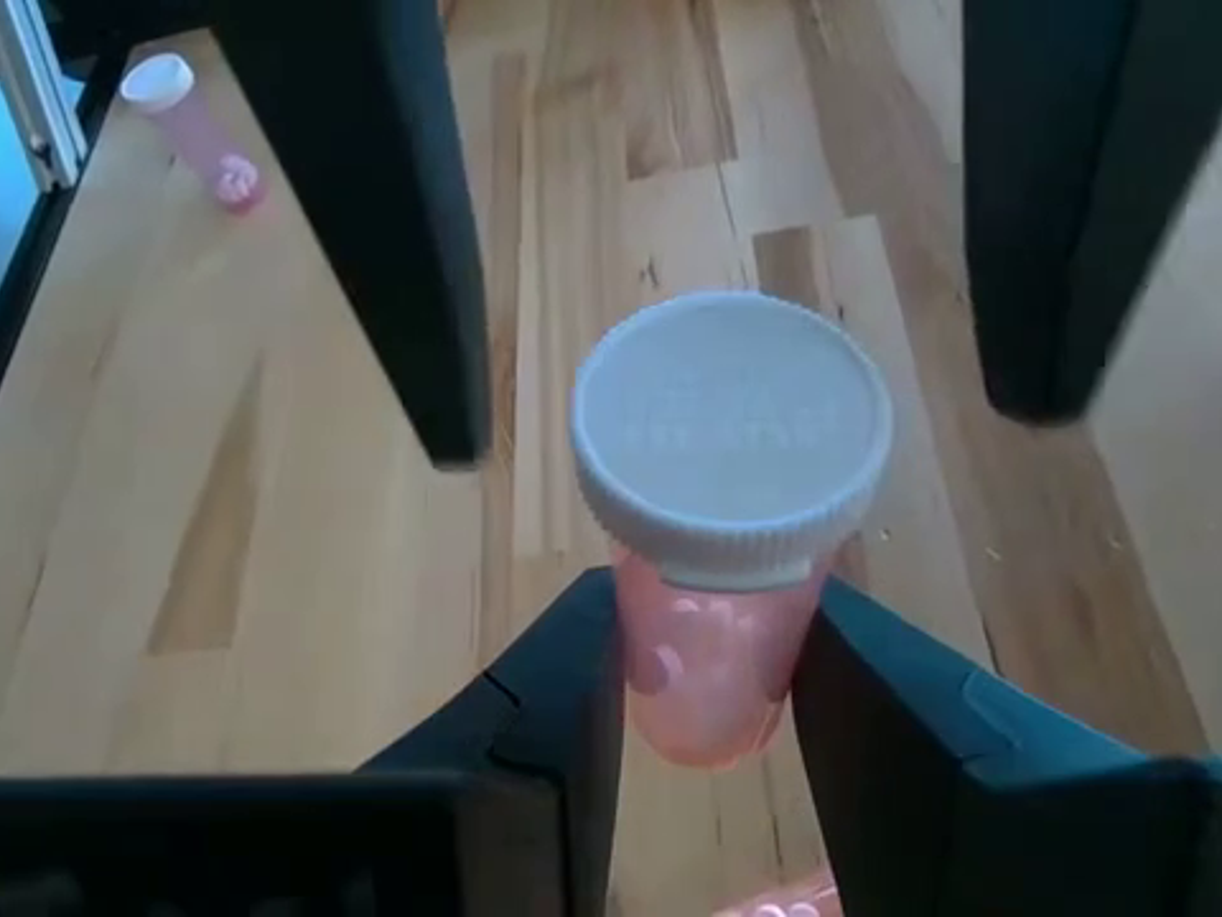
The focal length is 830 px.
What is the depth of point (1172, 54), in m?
0.055
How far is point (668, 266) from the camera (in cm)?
29.6
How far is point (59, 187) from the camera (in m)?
0.396
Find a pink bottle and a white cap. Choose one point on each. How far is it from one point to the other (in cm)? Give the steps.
Pink bottle: at (161, 80), depth ≈ 31.3 cm
White cap: at (731, 408), depth ≈ 6.9 cm
Difference across the image ≈ 23.5 cm
Depth difference = 31.3 - 6.9 = 24.4 cm
Distance = √(difference across the image² + depth difference²) = √(23.5² + 24.4²) = 33.9 cm
